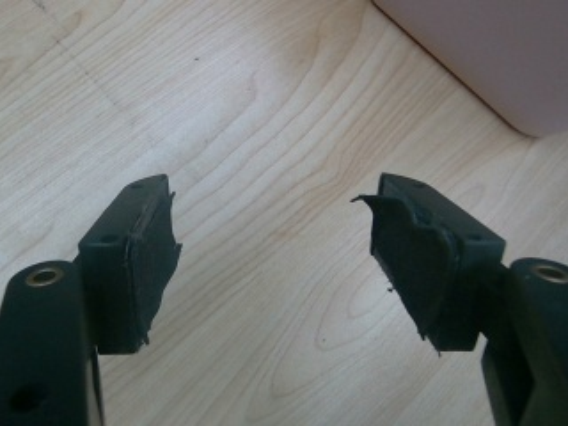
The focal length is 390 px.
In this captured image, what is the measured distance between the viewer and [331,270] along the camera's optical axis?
195mm

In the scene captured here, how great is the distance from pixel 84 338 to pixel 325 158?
6.66 inches

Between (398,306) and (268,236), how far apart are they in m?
0.07

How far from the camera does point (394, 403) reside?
0.18 m

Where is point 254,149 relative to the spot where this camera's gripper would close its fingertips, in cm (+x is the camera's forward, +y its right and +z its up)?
(9.8, -1.1, 2.9)

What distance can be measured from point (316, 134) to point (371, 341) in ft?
0.36

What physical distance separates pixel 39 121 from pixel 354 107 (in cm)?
17.1

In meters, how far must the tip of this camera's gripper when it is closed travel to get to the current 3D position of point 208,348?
0.10

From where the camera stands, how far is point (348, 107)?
0.725 feet

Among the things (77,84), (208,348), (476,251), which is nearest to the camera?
(476,251)

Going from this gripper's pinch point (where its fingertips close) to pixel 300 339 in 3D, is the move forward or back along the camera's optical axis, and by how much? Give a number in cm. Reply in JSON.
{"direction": "forward", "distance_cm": 7.7}

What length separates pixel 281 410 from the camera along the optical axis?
0.576ft

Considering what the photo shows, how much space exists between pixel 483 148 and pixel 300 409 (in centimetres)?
17.1

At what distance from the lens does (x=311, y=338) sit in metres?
0.19

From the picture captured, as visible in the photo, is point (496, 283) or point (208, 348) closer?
point (496, 283)

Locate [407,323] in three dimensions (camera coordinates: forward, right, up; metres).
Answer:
(0.194, 0.060, -0.054)

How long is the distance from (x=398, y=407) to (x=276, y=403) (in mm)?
57

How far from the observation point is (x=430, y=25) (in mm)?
222

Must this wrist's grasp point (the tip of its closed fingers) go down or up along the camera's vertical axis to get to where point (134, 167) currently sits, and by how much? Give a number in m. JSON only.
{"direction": "up", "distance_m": 0.019}

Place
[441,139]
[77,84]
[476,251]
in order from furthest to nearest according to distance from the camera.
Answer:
[441,139], [77,84], [476,251]

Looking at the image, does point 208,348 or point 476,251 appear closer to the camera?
point 476,251

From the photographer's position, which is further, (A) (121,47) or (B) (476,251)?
(A) (121,47)

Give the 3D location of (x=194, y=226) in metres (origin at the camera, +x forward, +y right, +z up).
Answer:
(0.190, -0.045, -0.007)

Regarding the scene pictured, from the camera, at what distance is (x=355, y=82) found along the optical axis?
22.6cm

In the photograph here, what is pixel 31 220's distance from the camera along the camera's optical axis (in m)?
0.18

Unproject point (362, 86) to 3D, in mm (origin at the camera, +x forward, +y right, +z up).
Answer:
(226, 45, 73)

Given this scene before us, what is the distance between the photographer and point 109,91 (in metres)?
0.20
